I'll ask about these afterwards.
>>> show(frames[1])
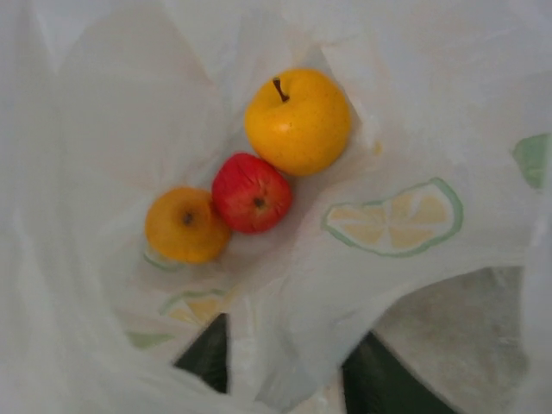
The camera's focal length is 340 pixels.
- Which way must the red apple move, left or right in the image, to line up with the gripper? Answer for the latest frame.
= right
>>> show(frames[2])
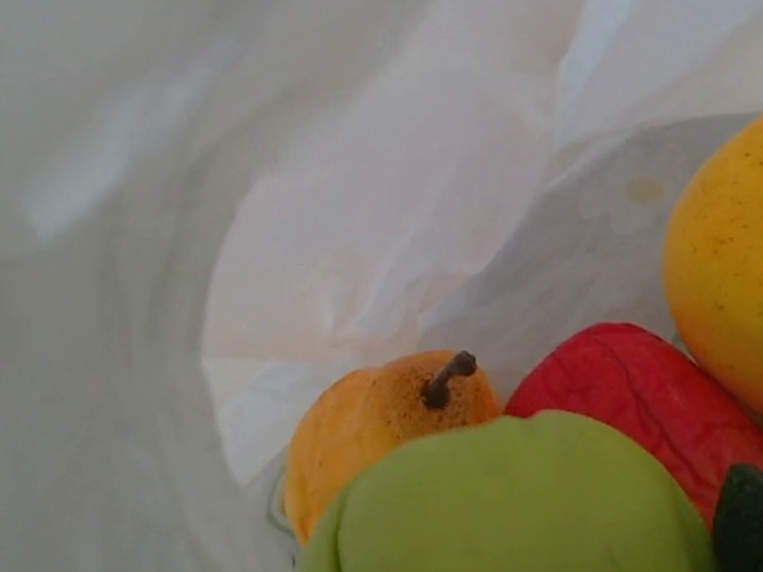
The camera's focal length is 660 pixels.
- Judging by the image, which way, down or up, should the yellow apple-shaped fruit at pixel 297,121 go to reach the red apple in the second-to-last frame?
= down
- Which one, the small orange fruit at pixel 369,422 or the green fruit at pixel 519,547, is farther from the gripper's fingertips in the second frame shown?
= small orange fruit
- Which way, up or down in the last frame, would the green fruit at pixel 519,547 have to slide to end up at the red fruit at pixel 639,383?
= up
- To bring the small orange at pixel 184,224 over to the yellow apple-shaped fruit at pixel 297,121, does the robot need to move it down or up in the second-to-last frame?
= up
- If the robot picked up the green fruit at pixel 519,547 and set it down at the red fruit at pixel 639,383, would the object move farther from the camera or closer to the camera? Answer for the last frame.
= farther
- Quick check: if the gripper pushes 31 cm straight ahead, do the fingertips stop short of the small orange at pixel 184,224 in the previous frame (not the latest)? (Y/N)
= N
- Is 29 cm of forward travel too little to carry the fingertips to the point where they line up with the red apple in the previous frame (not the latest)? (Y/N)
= N
